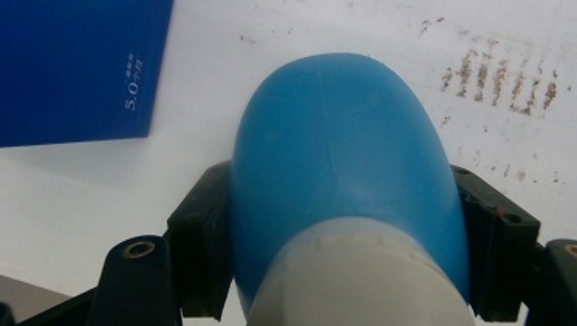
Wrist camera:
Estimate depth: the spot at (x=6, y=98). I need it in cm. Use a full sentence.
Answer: The distance from the camera to the spot at (x=6, y=98) comes out to 13.1 centimetres.
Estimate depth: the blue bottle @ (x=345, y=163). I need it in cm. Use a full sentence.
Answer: The distance from the camera to the blue bottle @ (x=345, y=163) comes out to 7.8 centimetres.
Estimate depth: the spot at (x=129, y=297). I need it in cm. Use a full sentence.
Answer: The distance from the camera to the spot at (x=129, y=297) comes out to 6.0 centimetres.
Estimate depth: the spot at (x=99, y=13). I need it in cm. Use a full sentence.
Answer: The distance from the camera to the spot at (x=99, y=13) comes out to 16.5 centimetres.
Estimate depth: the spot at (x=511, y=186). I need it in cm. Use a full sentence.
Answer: The distance from the camera to the spot at (x=511, y=186) comes out to 21.7 centimetres.
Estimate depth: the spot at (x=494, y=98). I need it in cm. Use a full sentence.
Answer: The distance from the camera to the spot at (x=494, y=98) comes out to 21.1 centimetres.
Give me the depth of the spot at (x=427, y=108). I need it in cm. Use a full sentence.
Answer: The distance from the camera to the spot at (x=427, y=108) comes out to 21.7 centimetres.
